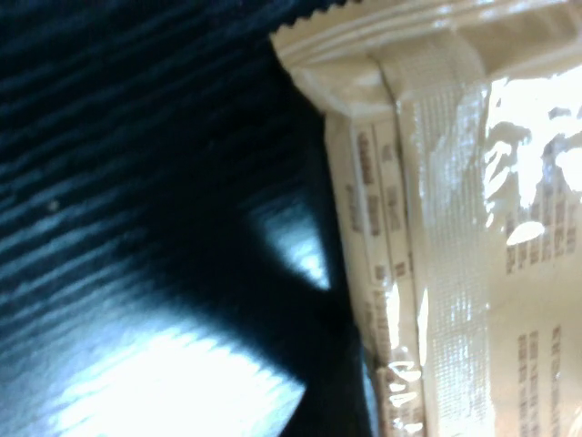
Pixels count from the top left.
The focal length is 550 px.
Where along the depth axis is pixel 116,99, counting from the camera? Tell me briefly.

Roughly 98mm from the viewpoint.

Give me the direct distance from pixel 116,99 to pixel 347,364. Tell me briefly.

Roughly 61mm.

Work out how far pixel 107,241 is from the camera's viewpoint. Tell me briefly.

The depth is 106mm.

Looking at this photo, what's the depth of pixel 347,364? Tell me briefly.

Estimated at 92mm.

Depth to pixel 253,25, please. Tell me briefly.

About 100mm.

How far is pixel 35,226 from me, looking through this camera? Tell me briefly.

Its depth is about 101mm.

